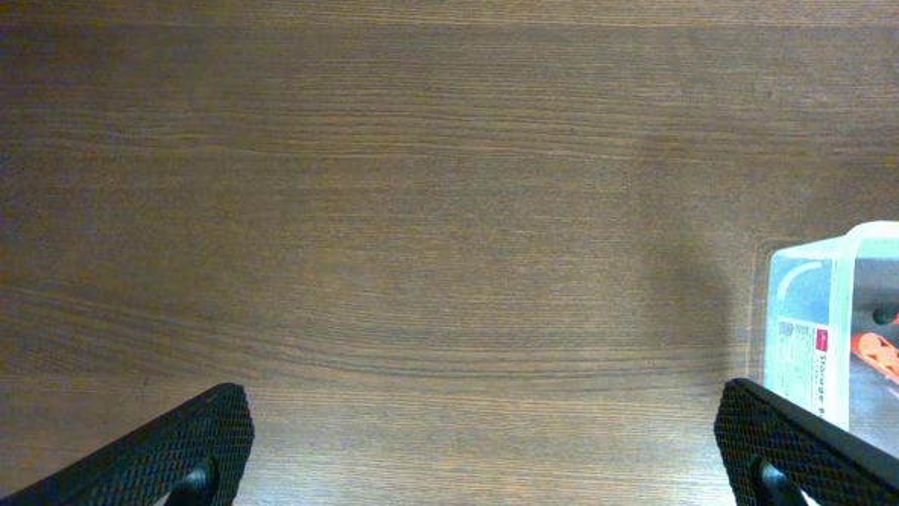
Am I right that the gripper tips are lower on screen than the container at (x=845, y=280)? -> Yes.
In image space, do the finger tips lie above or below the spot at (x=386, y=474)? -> In the picture, the finger tips are above the spot at (x=386, y=474).
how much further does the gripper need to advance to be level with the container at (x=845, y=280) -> Approximately 0.151 meters.
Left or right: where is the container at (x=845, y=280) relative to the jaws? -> I'm going with right.
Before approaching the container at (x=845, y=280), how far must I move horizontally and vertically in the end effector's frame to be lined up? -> It's 0.189 meters right and 0.063 meters down.
